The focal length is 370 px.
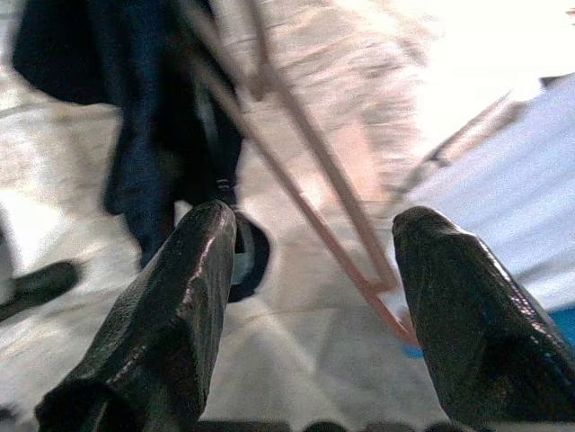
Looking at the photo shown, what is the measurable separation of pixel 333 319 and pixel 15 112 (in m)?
0.959

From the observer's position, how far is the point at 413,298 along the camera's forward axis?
87mm

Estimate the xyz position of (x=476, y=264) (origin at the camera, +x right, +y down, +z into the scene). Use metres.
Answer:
(0.035, 0.010, 0.068)

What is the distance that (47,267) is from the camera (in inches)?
29.48

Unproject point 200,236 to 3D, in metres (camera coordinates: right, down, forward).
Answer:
(-0.018, 0.005, 0.076)

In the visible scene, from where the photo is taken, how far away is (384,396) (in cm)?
83.8

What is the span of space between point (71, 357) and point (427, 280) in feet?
2.646

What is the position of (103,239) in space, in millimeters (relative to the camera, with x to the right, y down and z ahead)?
(-423, 66, 836)

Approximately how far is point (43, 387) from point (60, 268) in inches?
8.78

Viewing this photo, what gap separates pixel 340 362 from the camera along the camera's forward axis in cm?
84.6

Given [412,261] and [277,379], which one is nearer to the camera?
[412,261]

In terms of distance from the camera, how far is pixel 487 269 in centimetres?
6.7

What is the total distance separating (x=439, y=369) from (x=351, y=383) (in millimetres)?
845

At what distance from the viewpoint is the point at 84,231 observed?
32.84 inches

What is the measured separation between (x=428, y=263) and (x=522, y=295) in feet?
0.064

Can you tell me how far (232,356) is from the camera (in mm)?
793

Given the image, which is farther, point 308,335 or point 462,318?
point 308,335

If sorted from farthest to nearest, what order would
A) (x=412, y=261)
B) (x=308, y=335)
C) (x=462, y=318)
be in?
1. (x=308, y=335)
2. (x=412, y=261)
3. (x=462, y=318)

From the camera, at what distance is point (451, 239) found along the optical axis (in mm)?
76

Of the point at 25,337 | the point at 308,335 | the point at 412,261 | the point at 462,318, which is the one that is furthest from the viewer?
the point at 308,335

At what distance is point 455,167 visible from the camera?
2.826 ft

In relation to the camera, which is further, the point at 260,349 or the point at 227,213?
the point at 260,349
